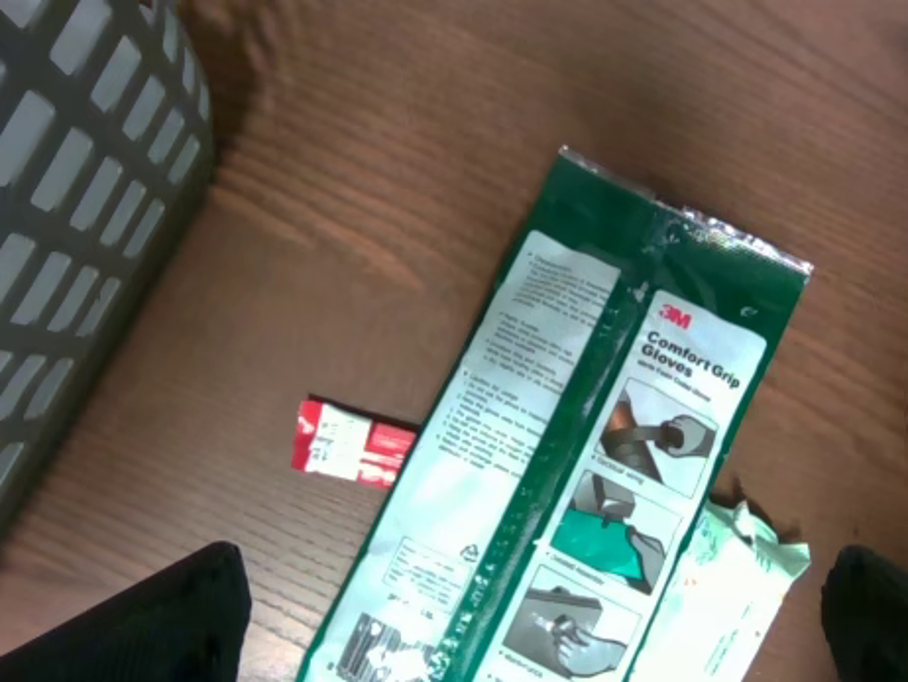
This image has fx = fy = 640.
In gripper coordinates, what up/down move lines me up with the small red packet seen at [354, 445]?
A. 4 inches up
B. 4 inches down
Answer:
B
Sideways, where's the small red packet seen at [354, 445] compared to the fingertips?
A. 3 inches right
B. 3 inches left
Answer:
B
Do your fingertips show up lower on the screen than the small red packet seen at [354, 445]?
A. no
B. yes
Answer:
B
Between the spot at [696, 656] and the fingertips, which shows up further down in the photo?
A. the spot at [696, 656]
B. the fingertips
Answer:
A
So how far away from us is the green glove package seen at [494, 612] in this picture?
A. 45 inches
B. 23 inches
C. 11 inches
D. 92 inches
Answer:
C
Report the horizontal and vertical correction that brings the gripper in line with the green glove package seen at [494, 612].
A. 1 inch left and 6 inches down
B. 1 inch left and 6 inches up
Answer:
A
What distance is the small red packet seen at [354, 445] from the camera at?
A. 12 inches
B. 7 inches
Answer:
A
